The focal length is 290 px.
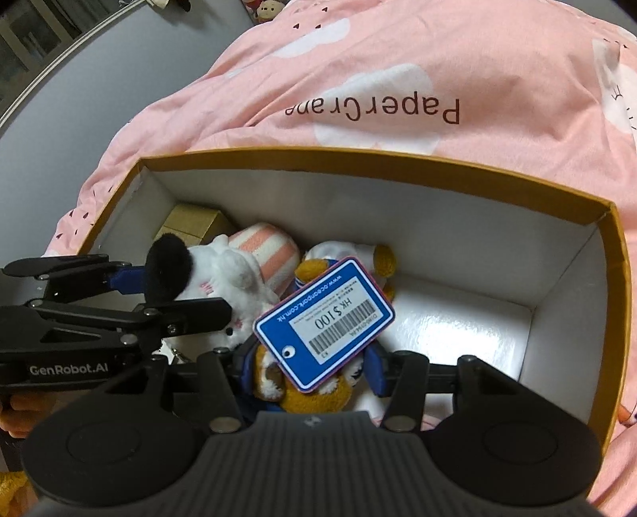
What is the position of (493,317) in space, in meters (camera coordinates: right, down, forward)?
(0.114, 0.030, 0.163)

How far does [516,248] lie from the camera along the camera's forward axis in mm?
117

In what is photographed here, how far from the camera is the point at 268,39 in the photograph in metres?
0.399

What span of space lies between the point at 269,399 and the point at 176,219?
174 mm

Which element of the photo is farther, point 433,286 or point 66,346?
point 433,286

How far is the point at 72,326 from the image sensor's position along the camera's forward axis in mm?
91

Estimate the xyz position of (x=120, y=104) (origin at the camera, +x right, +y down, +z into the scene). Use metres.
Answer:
(-0.857, -0.735, 0.976)

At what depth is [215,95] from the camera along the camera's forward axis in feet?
1.065

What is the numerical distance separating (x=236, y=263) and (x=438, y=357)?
13.4 cm

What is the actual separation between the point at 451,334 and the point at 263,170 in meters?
0.147

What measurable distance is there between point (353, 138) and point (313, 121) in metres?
0.044

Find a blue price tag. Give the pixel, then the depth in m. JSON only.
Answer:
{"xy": [325, 328], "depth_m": 0.118}

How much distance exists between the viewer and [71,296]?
0.138 m

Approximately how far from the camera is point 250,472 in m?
0.044

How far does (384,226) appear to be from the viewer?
0.506 ft

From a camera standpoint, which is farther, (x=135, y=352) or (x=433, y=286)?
(x=433, y=286)

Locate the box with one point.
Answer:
(613, 246)

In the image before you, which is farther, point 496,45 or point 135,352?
point 496,45

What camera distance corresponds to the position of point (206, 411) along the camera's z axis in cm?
6.1
